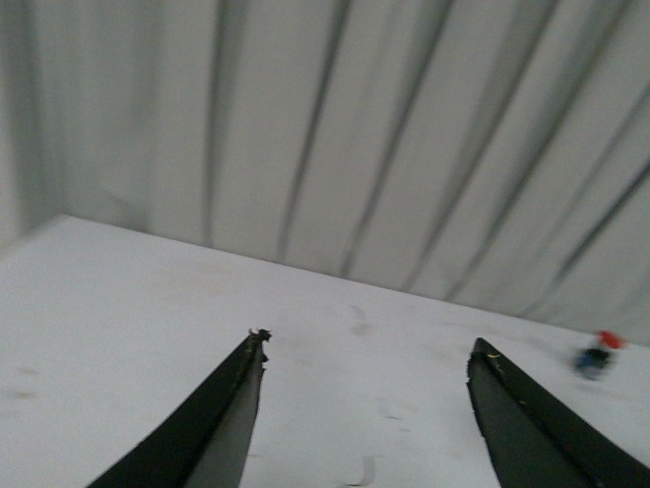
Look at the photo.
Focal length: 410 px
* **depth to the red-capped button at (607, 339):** 604 mm
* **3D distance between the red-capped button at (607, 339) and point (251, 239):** 570 mm
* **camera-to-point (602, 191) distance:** 568 mm
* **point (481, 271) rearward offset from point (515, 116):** 149 mm
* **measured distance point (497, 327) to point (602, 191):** 271 mm
